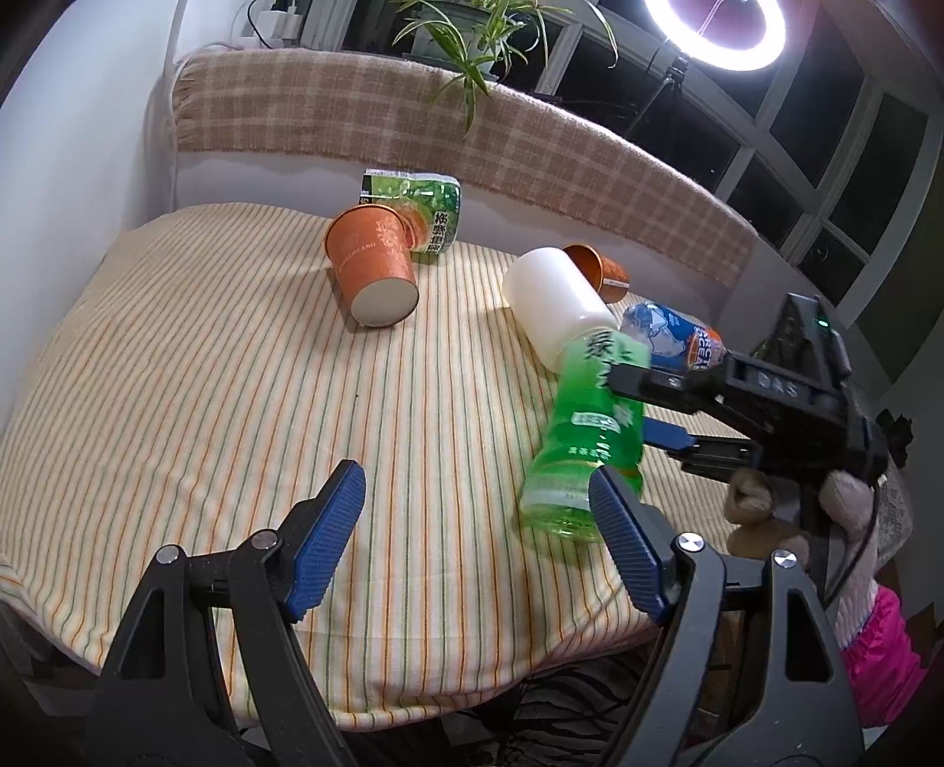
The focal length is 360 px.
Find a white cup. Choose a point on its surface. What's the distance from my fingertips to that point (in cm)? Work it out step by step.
Where the fingertips would meet: pixel (472, 468), depth ≈ 13.1 cm
White cup: pixel (558, 310), depth ≈ 27.3 cm
Forward = object depth − fingertip depth = 27.3 − 13.1 = 14.2 cm
Right of the fingertips ≈ 6.6 cm
Down from the fingertips ≈ -8.3 cm
Distance = √(forward² + right² + down²) = √(14.2² + 6.6² + (-8.3)²) = 17.7 cm
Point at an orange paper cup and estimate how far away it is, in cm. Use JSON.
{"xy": [372, 272], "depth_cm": 23.7}
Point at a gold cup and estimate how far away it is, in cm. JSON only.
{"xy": [602, 269], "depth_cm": 35.4}
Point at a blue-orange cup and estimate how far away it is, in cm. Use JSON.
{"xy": [673, 343], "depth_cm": 33.0}
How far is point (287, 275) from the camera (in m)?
0.279
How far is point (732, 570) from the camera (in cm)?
6.1
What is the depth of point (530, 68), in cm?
83.8
